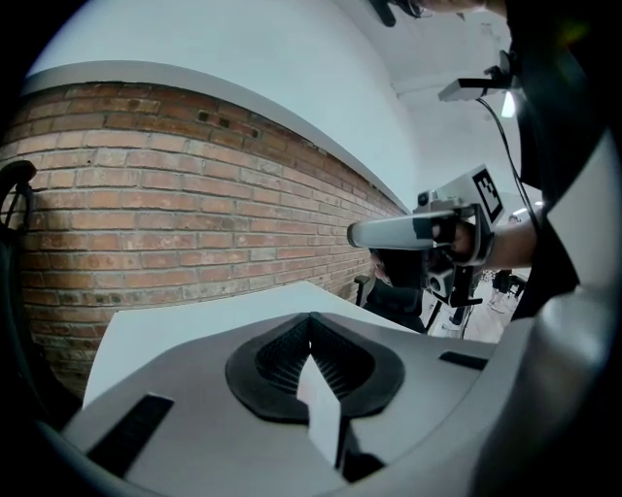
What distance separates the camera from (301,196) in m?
0.645

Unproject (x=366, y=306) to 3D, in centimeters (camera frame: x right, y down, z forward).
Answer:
(48.0, 51.6, 116.9)

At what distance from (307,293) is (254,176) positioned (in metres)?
0.514

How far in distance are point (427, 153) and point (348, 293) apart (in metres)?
3.126

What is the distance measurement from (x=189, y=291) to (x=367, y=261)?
1.299m

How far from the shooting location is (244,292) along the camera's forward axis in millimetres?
529

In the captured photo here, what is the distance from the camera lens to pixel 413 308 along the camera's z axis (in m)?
1.036

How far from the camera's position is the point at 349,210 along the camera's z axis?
0.935m

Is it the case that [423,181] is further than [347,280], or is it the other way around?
[423,181]

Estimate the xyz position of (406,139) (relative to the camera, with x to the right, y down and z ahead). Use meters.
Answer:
(1.187, -1.341, 1.389)

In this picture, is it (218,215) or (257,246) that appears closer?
(218,215)

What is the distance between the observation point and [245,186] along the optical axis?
46.6cm

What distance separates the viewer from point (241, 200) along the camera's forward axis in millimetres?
466

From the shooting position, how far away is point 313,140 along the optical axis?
0.550 meters

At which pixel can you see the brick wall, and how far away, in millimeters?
(175, 223), 336 millimeters

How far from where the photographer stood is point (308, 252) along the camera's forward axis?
29.02 inches

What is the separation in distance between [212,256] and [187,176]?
10.41 inches
